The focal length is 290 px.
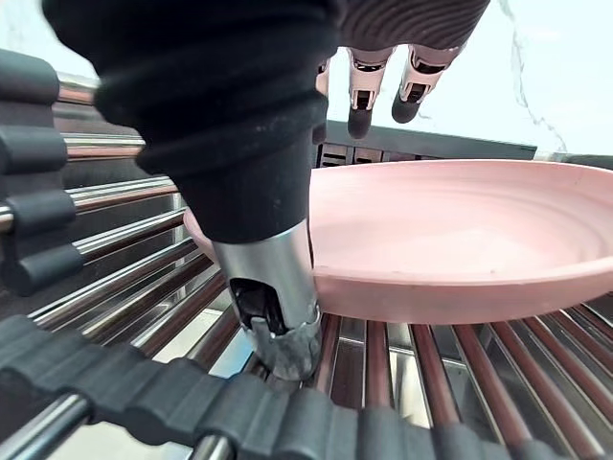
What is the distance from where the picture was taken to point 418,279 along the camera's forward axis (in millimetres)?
64

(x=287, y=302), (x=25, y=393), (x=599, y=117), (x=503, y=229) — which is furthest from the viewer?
(x=599, y=117)

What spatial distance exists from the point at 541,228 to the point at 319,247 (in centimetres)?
11.4

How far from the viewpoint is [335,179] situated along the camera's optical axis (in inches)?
9.61

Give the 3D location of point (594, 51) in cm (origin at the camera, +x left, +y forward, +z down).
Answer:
(-37.6, 35.5, -24.3)

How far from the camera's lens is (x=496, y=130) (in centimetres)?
38.3

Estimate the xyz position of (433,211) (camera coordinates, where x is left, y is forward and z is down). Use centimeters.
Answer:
(-9.1, 19.7, -2.1)

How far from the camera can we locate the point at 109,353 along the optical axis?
48mm

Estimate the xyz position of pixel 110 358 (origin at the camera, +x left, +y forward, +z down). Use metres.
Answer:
(0.030, 0.047, 0.019)

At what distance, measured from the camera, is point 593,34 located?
1.159ft

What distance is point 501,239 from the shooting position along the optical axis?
15.3 cm

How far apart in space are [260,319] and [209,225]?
0.023 meters

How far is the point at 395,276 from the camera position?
2.62 inches

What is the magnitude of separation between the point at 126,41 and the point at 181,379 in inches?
1.94

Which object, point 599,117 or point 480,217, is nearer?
point 480,217

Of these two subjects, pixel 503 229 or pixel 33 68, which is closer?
pixel 33 68

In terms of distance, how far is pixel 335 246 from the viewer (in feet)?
0.530

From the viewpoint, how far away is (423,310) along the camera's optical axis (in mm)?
70

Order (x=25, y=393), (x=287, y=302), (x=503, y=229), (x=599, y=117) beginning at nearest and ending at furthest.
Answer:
(x=25, y=393) < (x=287, y=302) < (x=503, y=229) < (x=599, y=117)

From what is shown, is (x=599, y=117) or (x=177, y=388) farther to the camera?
(x=599, y=117)

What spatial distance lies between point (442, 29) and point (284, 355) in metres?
0.071
